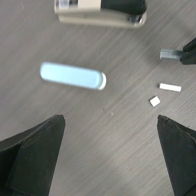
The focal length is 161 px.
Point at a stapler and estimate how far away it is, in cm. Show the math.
Pixel: (101, 18)
Edges: (56, 14), (146, 14)
Size in the image = 146 - 56 = 90 px
Real size ~ 15.1 cm
Depth = focal length * real size / size in the image = 161 * 15.1 / 90 = 27.0 cm
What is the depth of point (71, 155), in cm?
30.1
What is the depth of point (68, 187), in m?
0.305
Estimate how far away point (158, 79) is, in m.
0.284
